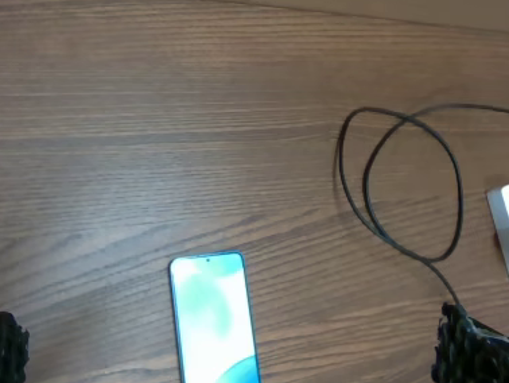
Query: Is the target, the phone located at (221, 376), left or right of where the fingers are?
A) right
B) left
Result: B
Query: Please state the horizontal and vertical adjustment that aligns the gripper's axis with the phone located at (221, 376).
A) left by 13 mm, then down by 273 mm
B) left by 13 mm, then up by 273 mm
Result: A
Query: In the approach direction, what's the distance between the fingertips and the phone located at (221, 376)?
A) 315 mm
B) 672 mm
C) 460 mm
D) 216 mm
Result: D
